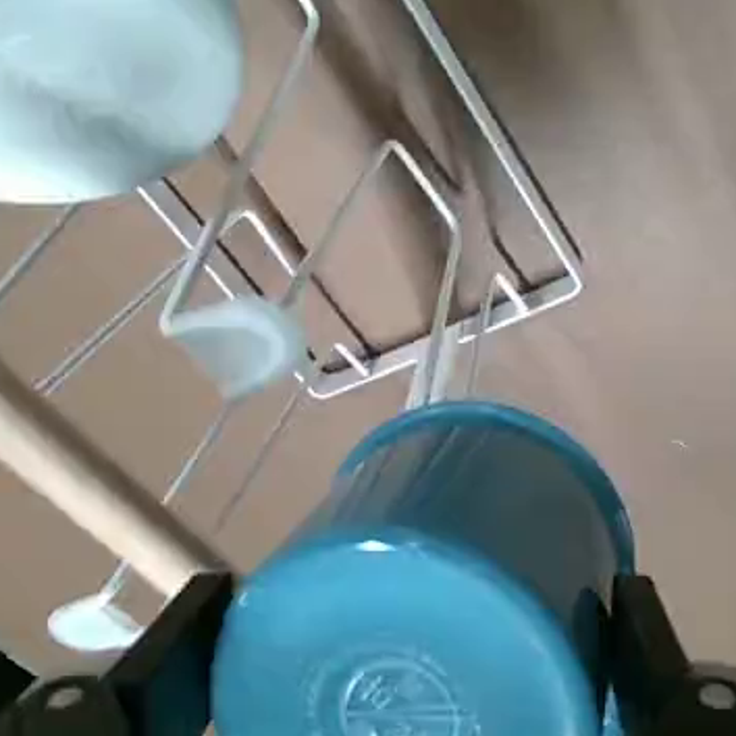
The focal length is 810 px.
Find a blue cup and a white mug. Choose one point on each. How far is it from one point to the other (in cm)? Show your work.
Blue cup: pixel (410, 674), depth ≈ 12.1 cm
White mug: pixel (17, 23), depth ≈ 11.1 cm
Difference across the image ≈ 10.9 cm
Depth difference = 12.1 - 11.1 = 1.0 cm
Straight-line distance = √(difference across the image² + depth difference²) = √(10.9² + 1.0²) = 10.9 cm
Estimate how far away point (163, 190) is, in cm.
30.8
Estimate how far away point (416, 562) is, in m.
0.117
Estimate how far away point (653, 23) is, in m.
0.255
